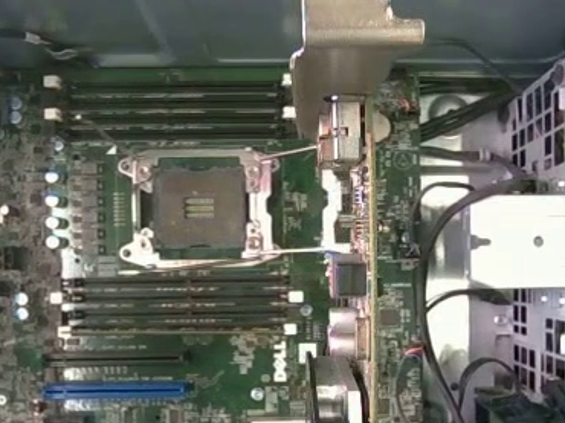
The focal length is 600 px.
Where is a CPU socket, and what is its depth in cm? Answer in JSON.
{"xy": [199, 199], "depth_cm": 38.6}
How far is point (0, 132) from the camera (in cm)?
38.3
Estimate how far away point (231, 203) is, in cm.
38.6
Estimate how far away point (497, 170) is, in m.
0.408
